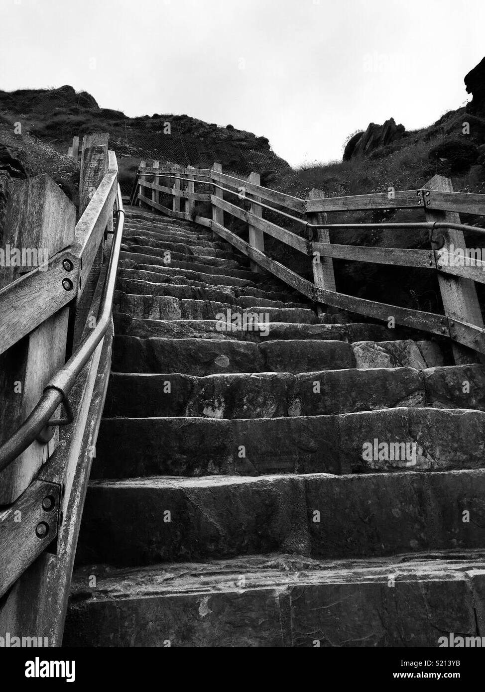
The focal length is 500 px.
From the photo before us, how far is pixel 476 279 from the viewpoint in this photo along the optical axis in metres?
3.29

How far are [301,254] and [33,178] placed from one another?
203 inches

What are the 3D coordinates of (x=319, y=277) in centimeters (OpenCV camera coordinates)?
(79, -70, 517)

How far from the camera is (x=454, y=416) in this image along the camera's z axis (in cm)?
253

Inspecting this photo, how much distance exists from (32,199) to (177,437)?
4.50 feet

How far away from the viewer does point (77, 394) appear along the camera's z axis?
1.71 meters

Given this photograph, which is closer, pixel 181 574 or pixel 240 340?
pixel 181 574

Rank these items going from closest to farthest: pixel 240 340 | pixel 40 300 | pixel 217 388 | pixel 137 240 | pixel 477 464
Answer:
pixel 40 300
pixel 477 464
pixel 217 388
pixel 240 340
pixel 137 240

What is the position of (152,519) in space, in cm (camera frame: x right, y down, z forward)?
(-37, 70, 204)

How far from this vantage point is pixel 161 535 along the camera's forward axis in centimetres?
204

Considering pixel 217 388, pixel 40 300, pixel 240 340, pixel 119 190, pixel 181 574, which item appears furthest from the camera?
pixel 119 190

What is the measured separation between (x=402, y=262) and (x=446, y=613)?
293 centimetres

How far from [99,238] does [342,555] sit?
1.72 meters

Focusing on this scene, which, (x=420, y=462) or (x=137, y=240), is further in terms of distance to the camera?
(x=137, y=240)

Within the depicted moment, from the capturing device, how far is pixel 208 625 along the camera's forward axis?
164cm

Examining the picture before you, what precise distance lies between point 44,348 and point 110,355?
132 centimetres

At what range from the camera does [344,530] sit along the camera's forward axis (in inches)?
83.0

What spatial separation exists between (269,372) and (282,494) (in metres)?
1.22

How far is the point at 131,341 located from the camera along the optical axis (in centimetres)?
332

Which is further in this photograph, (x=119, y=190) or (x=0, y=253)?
(x=119, y=190)

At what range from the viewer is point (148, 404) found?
2877 mm

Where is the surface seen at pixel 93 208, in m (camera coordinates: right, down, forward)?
(-0.69, -0.64, 2.32)

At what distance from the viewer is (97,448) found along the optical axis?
2387mm
